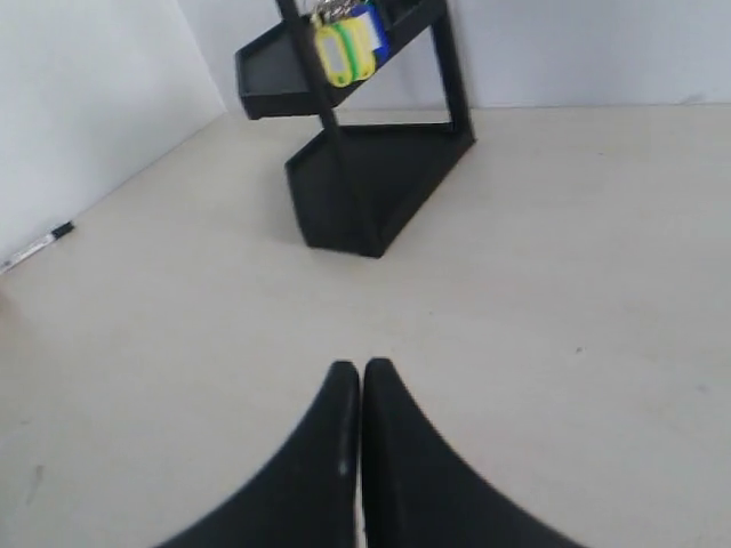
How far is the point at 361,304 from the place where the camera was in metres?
0.513

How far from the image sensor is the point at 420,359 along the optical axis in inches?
17.13

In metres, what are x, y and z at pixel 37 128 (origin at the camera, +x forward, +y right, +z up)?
(0.892, -0.513, 0.191)

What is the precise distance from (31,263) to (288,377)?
0.598 m

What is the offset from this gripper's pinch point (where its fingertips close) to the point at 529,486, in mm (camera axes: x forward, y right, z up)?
(208, 96, -105)

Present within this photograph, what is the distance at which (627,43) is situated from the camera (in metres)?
0.589

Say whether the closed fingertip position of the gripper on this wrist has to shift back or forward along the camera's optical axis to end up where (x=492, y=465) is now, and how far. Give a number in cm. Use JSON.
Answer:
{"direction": "forward", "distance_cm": 22.5}

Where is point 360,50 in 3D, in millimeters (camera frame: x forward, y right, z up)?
(457, -3, 161)

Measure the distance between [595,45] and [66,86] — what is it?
2.580 feet

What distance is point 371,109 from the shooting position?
0.876m

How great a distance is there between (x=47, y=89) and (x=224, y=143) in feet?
0.918

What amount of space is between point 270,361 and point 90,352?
0.784 ft

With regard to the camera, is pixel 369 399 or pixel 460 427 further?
pixel 460 427

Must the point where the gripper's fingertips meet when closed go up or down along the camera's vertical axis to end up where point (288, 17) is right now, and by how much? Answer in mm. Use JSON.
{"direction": "up", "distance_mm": 210}

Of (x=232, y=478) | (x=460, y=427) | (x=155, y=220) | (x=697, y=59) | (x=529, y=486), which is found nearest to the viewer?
(x=529, y=486)

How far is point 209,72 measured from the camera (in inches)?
42.75

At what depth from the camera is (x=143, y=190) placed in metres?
0.951

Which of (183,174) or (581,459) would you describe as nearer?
(581,459)

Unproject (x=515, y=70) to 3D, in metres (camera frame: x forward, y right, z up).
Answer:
(0.685, 0.184, 0.218)

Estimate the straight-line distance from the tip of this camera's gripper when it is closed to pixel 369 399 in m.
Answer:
0.024

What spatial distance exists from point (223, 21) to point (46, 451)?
0.732 m

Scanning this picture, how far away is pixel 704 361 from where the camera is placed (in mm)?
353

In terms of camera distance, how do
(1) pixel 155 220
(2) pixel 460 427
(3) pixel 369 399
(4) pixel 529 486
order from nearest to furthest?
(3) pixel 369 399
(4) pixel 529 486
(2) pixel 460 427
(1) pixel 155 220

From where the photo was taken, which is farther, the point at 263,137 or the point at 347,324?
the point at 263,137

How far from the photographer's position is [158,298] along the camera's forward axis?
0.651 meters

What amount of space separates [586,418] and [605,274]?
13.4cm

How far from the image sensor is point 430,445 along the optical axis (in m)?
0.082
